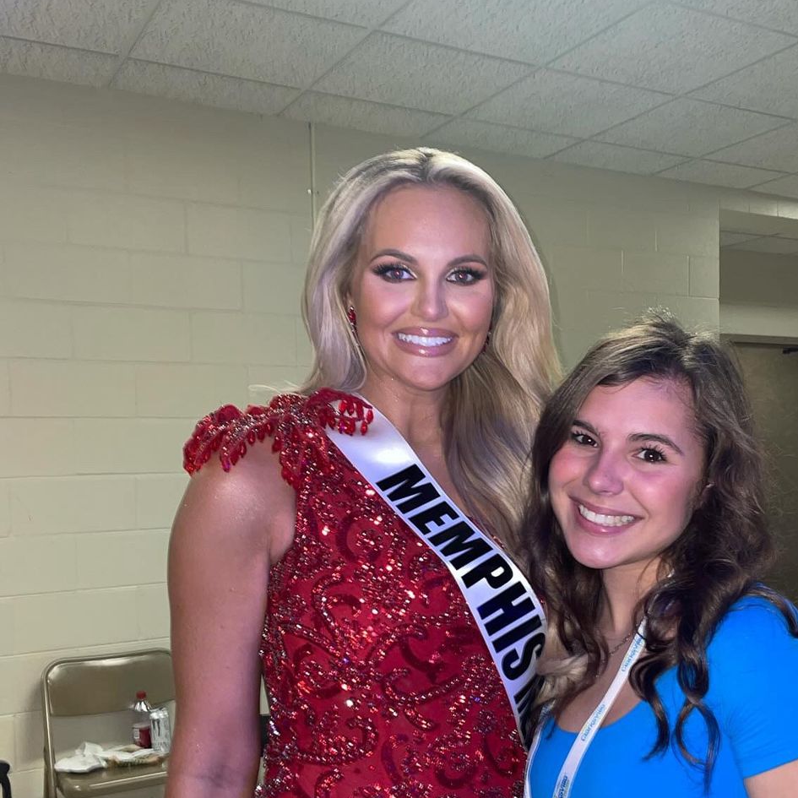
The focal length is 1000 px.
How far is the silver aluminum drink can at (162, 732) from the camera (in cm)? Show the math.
Endpoints: (161, 706), (162, 757)
Physical span ≈ 18.1 cm
Apparent span = √((162 − 161)² + (757 − 706)²) = 51 px
Depth = focal length × physical span ÷ apparent span = 1000 × 18.1 ÷ 51 = 354.9 cm
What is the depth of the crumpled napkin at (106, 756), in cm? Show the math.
Endpoints: (54, 768), (155, 752)
Physical span ≈ 34.1 cm
Apparent span = √((155 − 54)² + (768 − 752)²) = 102 px
Depth = focal length × physical span ÷ apparent span = 1000 × 34.1 ÷ 102 = 334.3 cm
